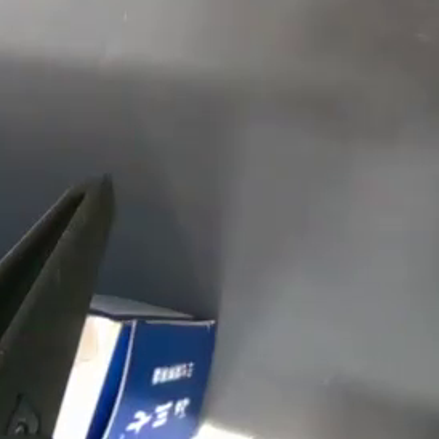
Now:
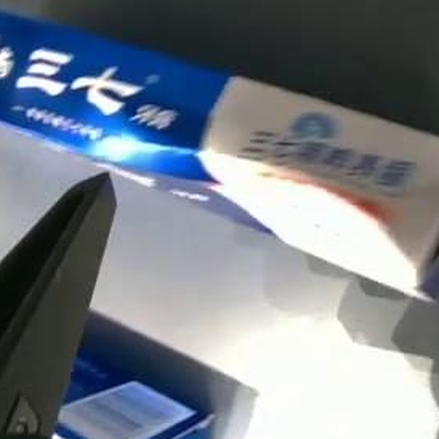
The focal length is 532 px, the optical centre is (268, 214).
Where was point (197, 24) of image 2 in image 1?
out of view
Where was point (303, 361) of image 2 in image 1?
out of view
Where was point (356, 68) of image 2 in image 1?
hidden
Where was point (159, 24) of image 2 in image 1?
out of view
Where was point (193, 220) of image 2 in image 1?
out of view
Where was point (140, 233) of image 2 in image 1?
out of view
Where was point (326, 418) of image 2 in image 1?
out of view
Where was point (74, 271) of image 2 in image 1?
on the gripper
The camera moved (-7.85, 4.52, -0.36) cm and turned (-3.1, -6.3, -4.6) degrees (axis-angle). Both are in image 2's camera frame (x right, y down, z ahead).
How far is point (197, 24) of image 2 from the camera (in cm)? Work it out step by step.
In image 1: out of view, so can't triangulate
Estimated depth ≈ 24.5 cm
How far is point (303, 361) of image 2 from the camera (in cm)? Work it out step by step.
In image 1: out of view, so can't triangulate
Estimated depth ≈ 19.9 cm
